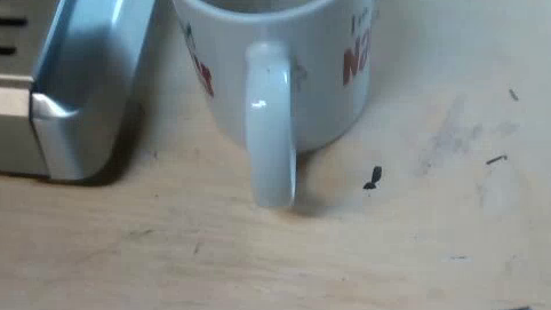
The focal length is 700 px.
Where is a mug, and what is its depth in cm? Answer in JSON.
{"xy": [277, 44], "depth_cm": 25.5}
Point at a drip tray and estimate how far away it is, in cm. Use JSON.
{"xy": [58, 58], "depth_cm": 29.8}
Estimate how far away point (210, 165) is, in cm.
33.2
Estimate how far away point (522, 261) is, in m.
0.295
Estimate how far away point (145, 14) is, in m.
0.343
